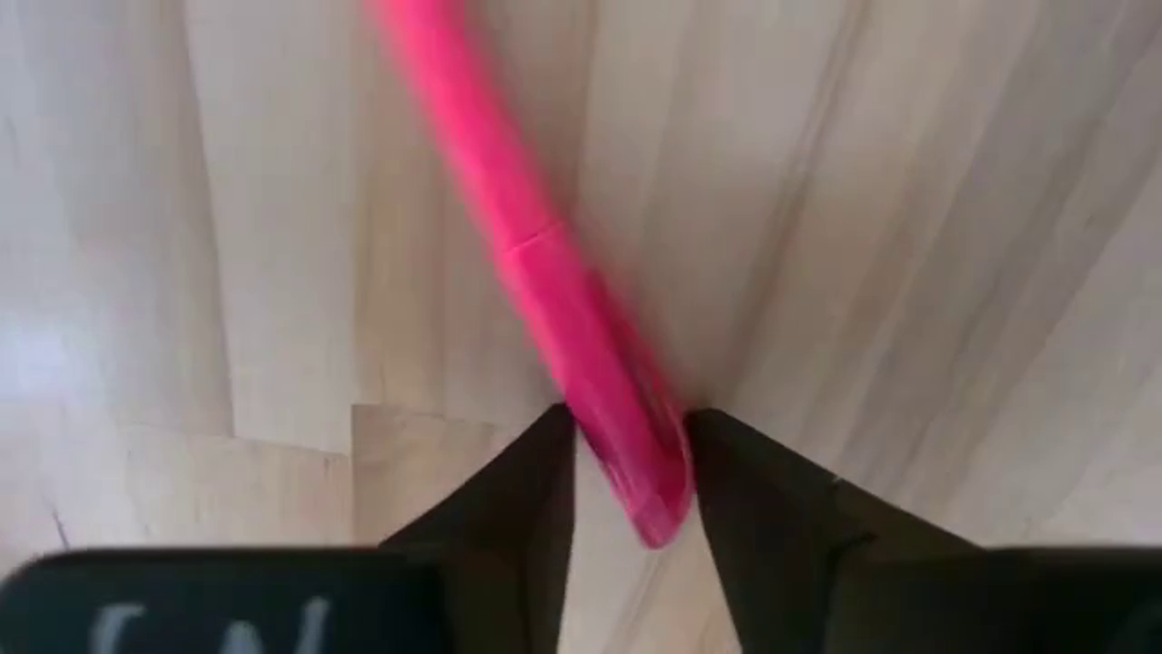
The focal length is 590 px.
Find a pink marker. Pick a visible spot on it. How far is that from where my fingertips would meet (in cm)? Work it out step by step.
Where the fingertips would meet: at (640, 435), depth ≈ 11.0 cm
Pink marker: at (565, 309), depth ≈ 8.2 cm
Ahead = object depth - fingertip depth = 8.2 - 11.0 = -2.8 cm
Right of the fingertips ≈ -1.3 cm
Down from the fingertips ≈ -2.2 cm
Total distance = sqrt(ahead^2 + right^2 + down^2) = sqrt((-2.8)^2 + (-1.3)^2 + (-2.2)^2) = 3.8 cm
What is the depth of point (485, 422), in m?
0.094
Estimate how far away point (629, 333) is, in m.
0.087
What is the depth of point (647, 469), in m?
0.092
